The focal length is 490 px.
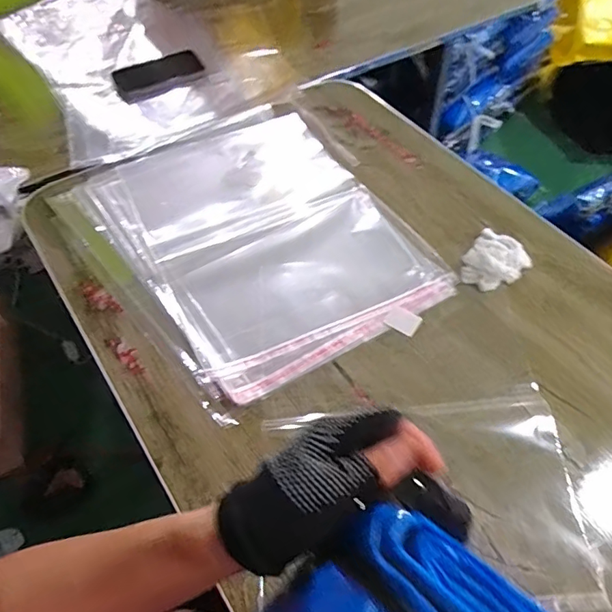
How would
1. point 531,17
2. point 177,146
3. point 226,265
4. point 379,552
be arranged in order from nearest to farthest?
point 379,552 → point 226,265 → point 177,146 → point 531,17

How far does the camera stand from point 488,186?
28.22 inches

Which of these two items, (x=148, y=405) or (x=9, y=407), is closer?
(x=148, y=405)

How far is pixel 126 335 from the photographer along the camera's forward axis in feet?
1.943

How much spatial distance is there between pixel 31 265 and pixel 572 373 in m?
1.267

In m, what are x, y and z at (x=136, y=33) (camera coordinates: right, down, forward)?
(-0.349, -0.564, 1.103)

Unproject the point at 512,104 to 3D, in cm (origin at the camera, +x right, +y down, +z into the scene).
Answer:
(67.2, -64.8, 163.5)

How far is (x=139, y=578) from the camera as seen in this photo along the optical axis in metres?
0.281

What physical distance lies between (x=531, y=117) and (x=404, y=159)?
1177 millimetres

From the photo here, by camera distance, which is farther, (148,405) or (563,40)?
(563,40)

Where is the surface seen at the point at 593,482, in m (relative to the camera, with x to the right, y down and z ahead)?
(0.281, 0.172, 0.457)

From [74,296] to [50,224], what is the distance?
6.02 inches

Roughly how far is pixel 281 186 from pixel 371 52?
466 millimetres

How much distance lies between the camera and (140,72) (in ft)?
3.057

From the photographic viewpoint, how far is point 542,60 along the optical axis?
170.9 centimetres

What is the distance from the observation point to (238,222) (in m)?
0.696

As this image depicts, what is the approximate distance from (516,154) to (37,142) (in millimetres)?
1521

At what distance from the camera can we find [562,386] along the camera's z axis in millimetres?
532

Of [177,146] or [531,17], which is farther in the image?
[531,17]

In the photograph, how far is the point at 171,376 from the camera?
0.554 metres

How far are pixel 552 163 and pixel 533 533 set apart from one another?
1565 millimetres

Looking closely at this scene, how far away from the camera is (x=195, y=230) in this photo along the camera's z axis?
27.33 inches

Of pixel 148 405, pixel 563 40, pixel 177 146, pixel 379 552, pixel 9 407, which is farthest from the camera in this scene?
pixel 563 40
